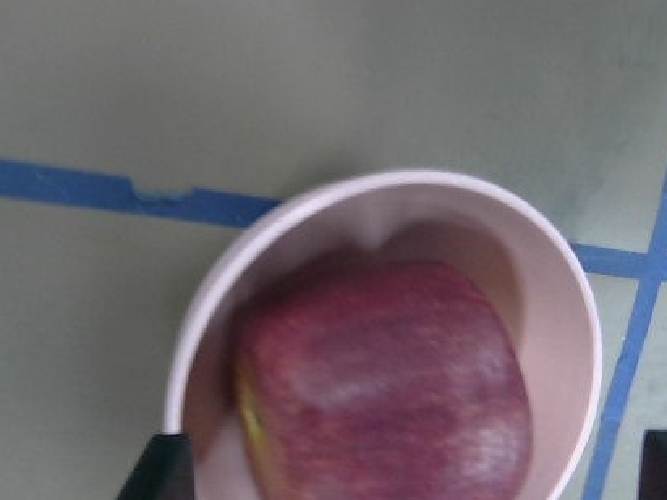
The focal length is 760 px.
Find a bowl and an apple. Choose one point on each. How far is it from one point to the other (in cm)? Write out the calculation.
Bowl: pixel (452, 219), depth: about 20.9 cm
Apple: pixel (381, 394), depth: about 18.7 cm
Gap in the image plane: about 4.9 cm
Depth gap = 20.9 - 18.7 = 2.2 cm
Distance = sqrt(gap in the image plane^2 + depth gap^2) = sqrt(4.9^2 + 2.2^2) = 5.4 cm
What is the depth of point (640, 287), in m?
0.282
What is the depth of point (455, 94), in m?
0.235
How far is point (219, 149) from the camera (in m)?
0.213
